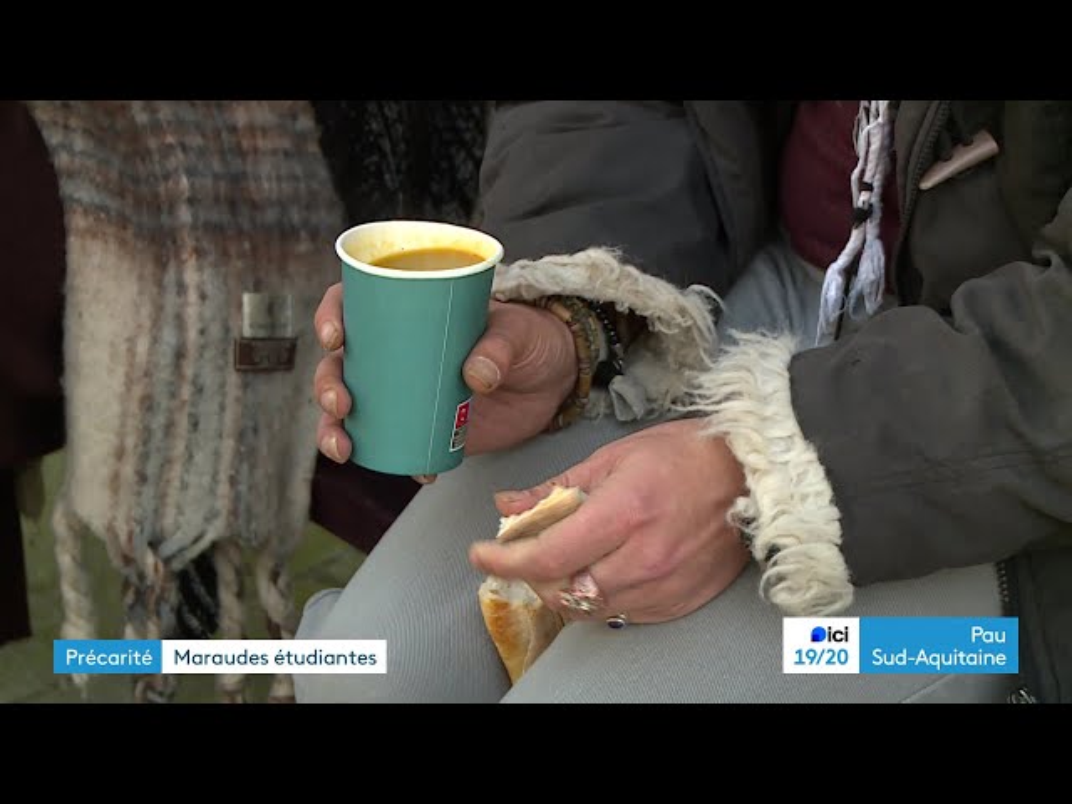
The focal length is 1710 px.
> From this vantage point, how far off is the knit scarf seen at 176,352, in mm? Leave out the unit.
786
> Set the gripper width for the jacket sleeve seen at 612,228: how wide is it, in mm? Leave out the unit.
137
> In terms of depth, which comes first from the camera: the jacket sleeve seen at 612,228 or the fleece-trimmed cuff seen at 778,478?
fleece-trimmed cuff
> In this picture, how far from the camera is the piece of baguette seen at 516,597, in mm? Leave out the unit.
692
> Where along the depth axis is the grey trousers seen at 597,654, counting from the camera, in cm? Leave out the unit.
65
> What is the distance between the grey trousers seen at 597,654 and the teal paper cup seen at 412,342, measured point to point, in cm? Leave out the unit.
14
